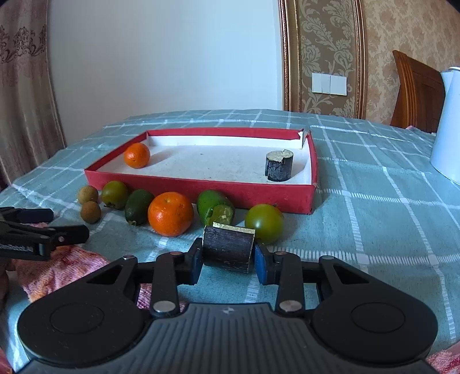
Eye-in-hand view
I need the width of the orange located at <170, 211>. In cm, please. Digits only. 4.3
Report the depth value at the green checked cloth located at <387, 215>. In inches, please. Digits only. 7.8
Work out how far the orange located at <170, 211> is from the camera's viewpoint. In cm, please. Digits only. 18.6
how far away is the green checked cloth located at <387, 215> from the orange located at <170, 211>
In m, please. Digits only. 0.235
